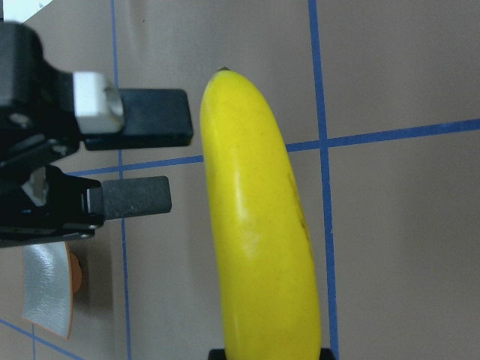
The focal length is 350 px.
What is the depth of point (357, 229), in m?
0.389
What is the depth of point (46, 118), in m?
0.109
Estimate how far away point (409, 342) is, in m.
0.359
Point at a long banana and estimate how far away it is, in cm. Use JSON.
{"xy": [271, 310], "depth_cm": 12.0}
